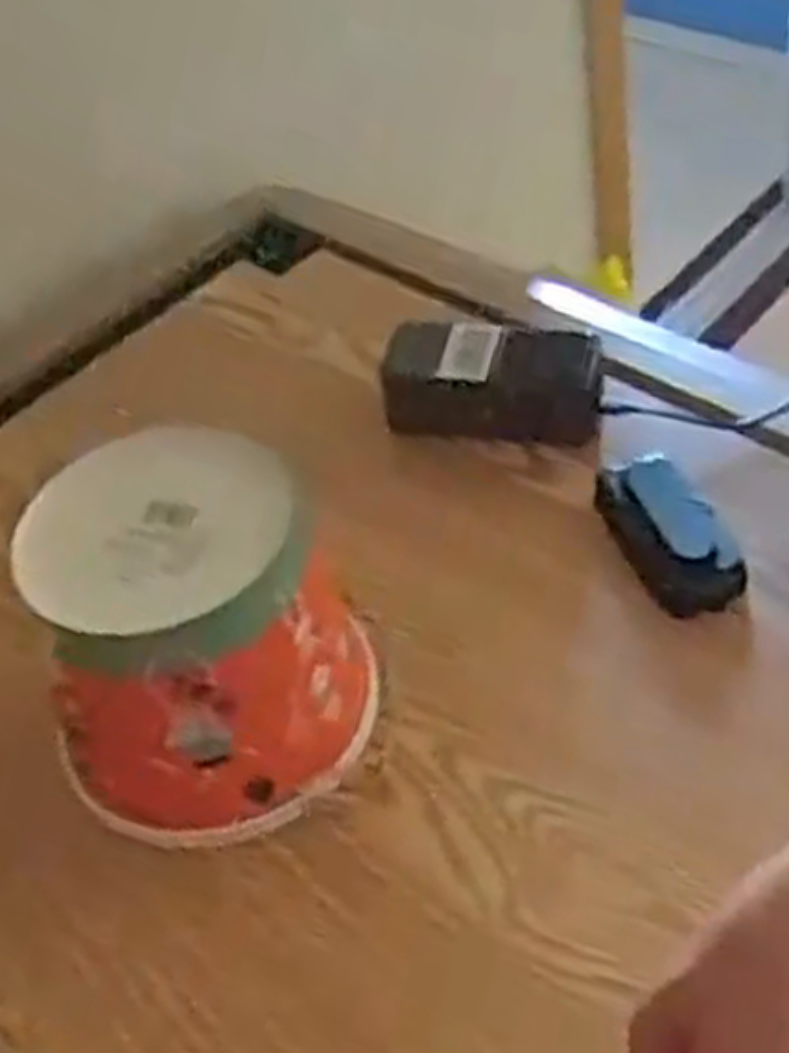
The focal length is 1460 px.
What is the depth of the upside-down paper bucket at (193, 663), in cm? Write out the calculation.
Edges: (129, 435), (262, 834)
Actual size ≈ 20.4 cm
Size in the image = √((262 − 129)² + (834 − 435)²) = 421 px
Distance = focal length × actual size / size in the image = 1460 × 20.4 / 421 = 70.7 cm
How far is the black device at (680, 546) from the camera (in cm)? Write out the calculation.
Edges: (621, 463), (719, 612)
Actual size ≈ 9.8 cm
Size in the image = √((719 − 621)² + (612 − 463)²) = 178 px
Distance = focal length × actual size / size in the image = 1460 × 9.8 / 178 = 80.4 cm
